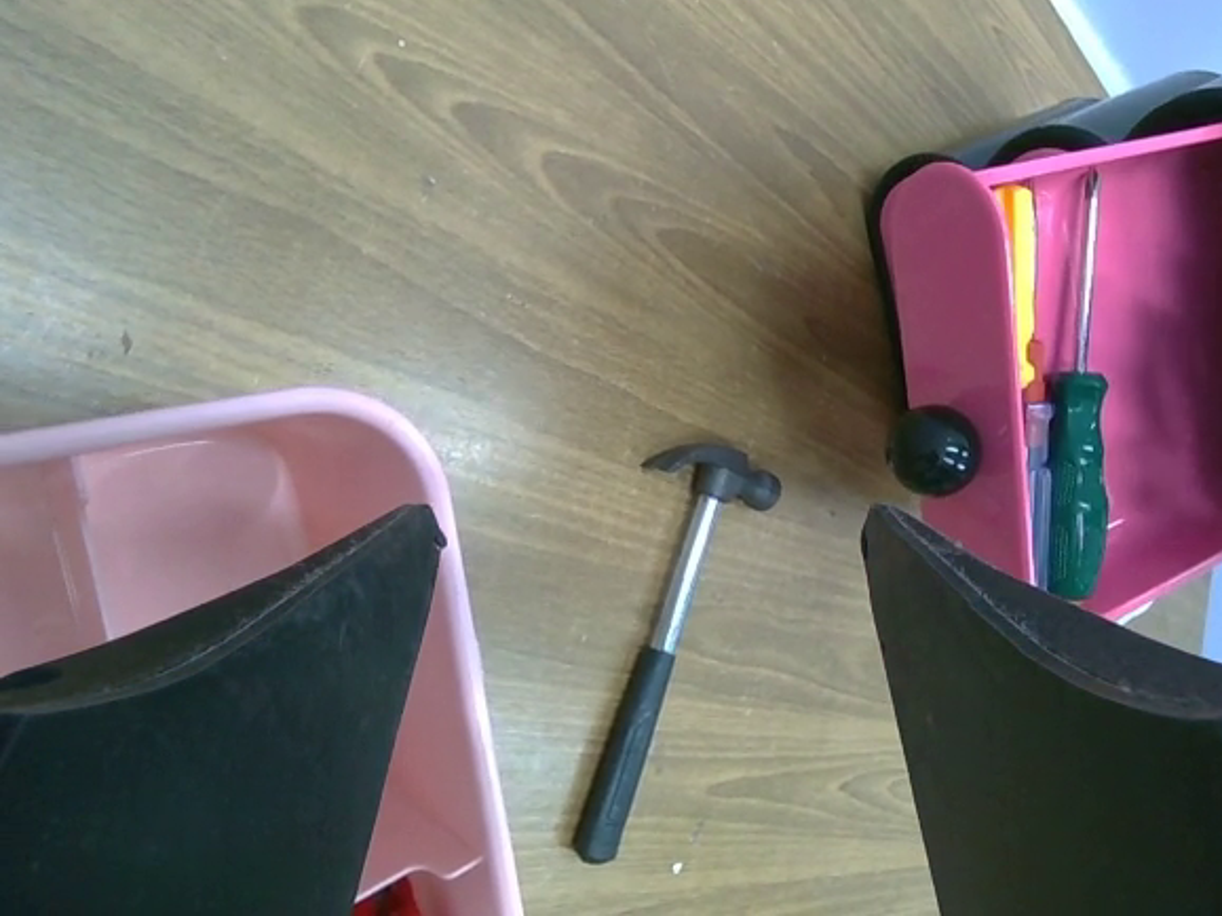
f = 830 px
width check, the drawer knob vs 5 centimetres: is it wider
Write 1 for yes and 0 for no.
0
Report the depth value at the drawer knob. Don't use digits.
twenty-six centimetres
